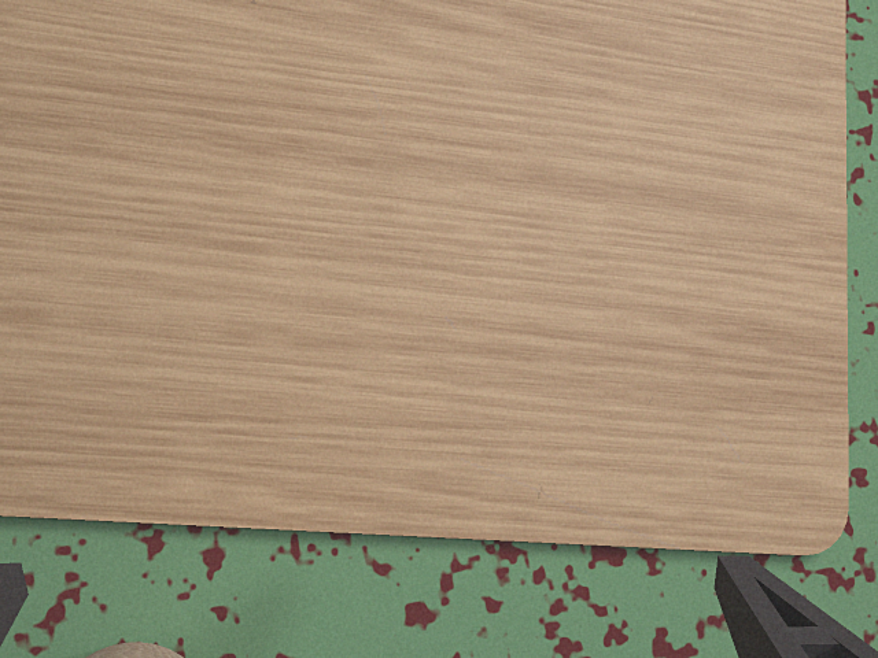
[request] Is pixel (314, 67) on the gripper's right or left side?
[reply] Looks like left.
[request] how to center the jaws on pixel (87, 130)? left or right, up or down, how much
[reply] 6.3 centimeters left and 3.7 centimeters up to line up with pixel (87, 130).
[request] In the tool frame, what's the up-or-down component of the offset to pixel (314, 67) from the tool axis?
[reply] About 4.7 centimeters up.
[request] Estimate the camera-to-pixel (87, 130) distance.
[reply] 17.3 centimeters, roughly.
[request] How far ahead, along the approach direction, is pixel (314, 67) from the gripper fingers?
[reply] About 10.9 centimeters along the axis.
